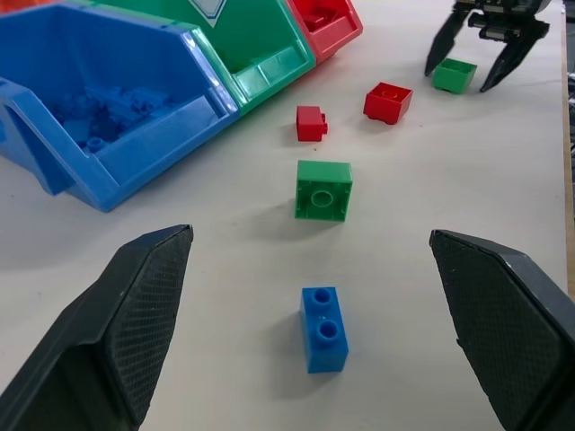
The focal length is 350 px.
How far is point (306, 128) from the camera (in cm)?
28.2
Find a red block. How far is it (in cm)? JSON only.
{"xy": [388, 101], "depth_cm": 29.4}
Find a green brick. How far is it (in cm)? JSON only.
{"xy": [324, 181], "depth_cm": 20.3}
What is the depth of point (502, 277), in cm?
7.0
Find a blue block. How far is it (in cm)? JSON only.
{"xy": [320, 313], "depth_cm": 15.3}
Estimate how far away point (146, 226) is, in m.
0.217
